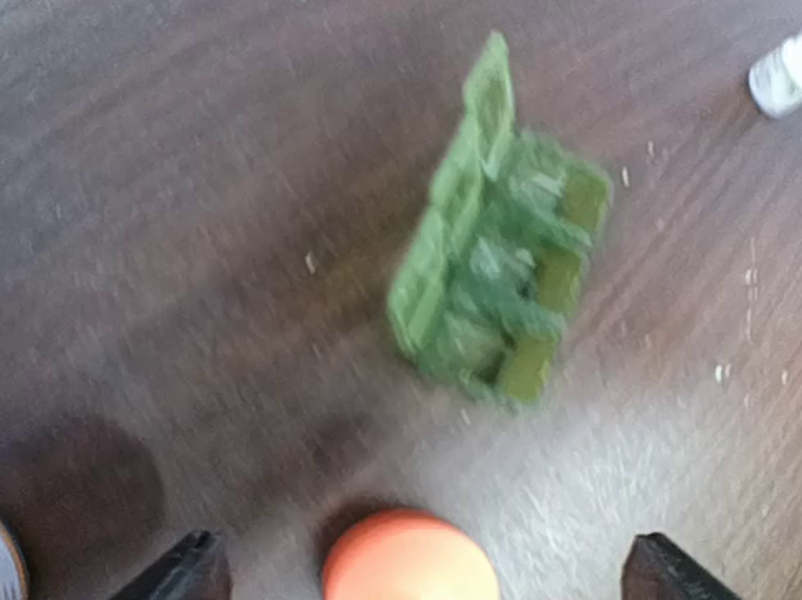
Prompt: For a straight-on approach to the small white bottle at (x=787, y=76), what lateral and vertical repositioning does the gripper need first?
A. left by 181 millimeters; down by 88 millimeters B. right by 181 millimeters; up by 88 millimeters C. left by 181 millimeters; up by 88 millimeters D. right by 181 millimeters; down by 88 millimeters
Response: B. right by 181 millimeters; up by 88 millimeters

Prompt: What forward distance along the approach axis separates the fingertips from the small white bottle at (x=787, y=76)?
A. 552 millimeters B. 187 millimeters C. 322 millimeters
Response: B. 187 millimeters

